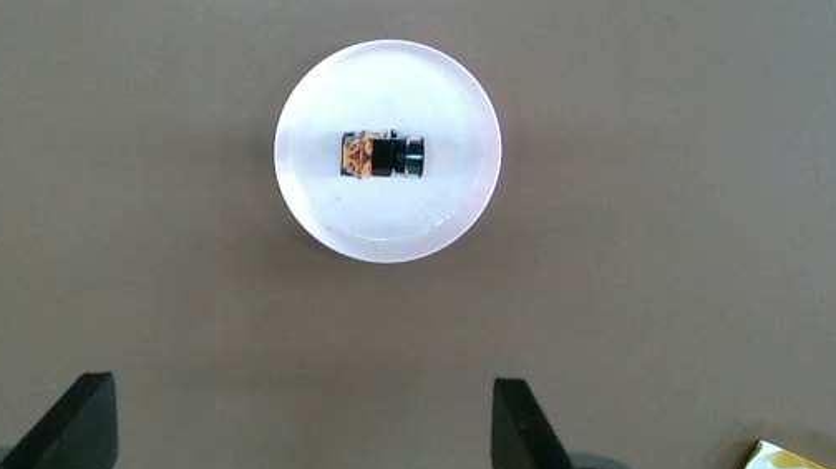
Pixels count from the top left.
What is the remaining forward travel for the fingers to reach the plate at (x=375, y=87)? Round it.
Around 15 in to go.
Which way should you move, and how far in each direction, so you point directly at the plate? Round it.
1 in to the right and 3 in up, then it's aligned.
